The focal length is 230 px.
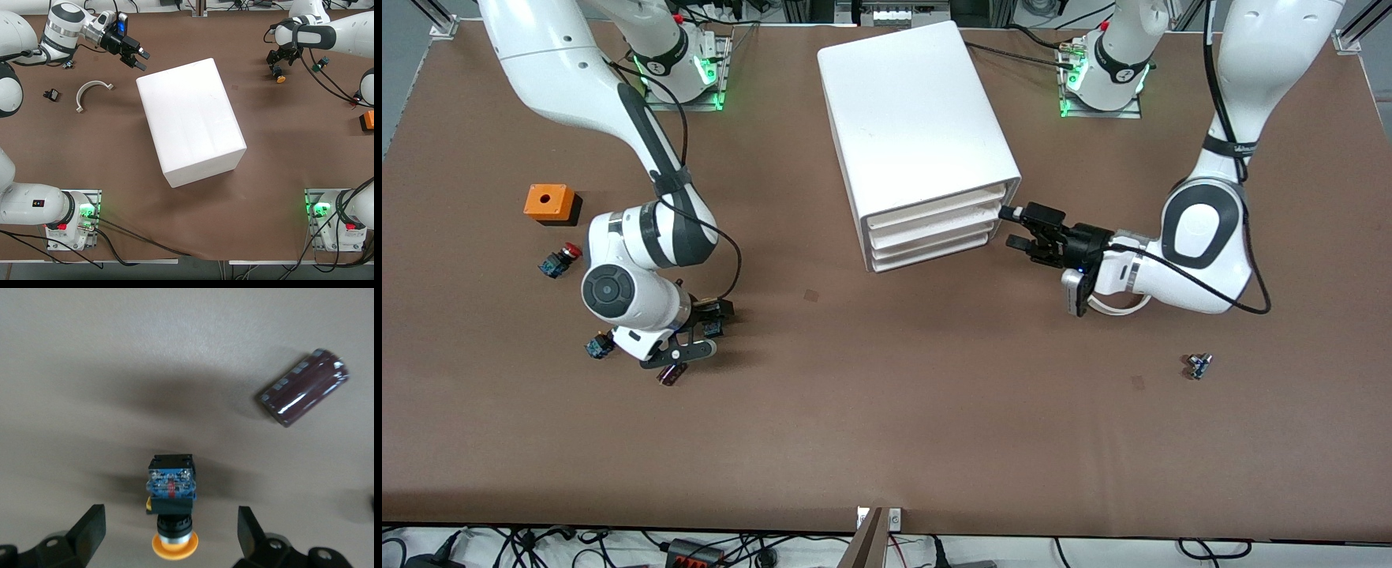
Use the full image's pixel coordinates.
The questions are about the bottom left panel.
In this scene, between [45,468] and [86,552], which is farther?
[45,468]

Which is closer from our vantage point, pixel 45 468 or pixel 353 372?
pixel 353 372

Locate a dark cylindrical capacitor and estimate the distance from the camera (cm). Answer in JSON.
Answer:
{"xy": [303, 387], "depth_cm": 14.8}

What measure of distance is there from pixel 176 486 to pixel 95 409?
88mm

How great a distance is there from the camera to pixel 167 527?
6.96 inches

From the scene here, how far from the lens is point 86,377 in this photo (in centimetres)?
17.3

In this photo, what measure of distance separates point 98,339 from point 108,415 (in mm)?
57

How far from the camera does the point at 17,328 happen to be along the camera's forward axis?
6.48 inches

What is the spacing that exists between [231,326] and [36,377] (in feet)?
0.500

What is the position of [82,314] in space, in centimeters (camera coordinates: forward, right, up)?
(16.1, -7.6, 8.3)

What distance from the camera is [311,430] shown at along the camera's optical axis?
180mm

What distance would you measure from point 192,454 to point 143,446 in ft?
0.138

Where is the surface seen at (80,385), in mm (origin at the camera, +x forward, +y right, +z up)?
(175, -84, 34)

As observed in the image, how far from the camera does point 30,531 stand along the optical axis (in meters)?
0.212

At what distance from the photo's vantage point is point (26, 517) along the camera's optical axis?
0.683 ft

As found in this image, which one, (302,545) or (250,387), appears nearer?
(250,387)

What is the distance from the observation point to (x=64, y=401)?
0.179 meters

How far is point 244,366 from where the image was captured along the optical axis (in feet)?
0.553
